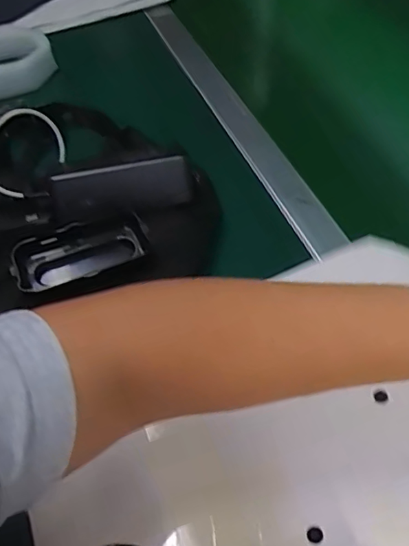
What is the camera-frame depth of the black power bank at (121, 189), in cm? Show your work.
Edges: (52, 199), (192, 178)
Real size parallel to the image plane: about 13.0 cm
Size in the image = sqrt((192 - 52)^2 + (199 - 178)^2) = 142 px
Focal length: about 530 px
Distance from the camera = focal length * real size / size in the image = 530 * 13.0 / 142 = 48.5 cm
